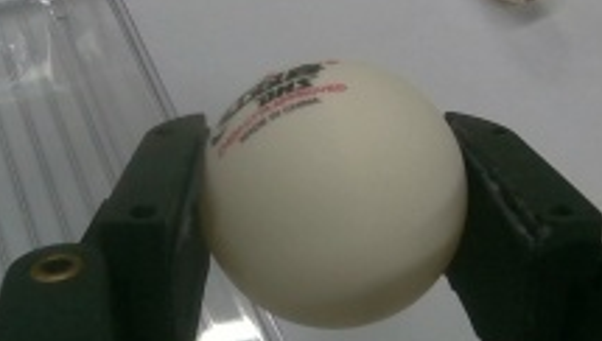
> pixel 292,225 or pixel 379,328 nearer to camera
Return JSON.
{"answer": "pixel 292,225"}
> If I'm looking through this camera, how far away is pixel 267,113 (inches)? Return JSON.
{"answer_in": 2.9}
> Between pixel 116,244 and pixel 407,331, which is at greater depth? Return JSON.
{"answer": "pixel 407,331"}
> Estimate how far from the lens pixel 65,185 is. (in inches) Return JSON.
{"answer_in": 8.2}
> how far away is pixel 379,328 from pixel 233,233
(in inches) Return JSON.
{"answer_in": 5.5}
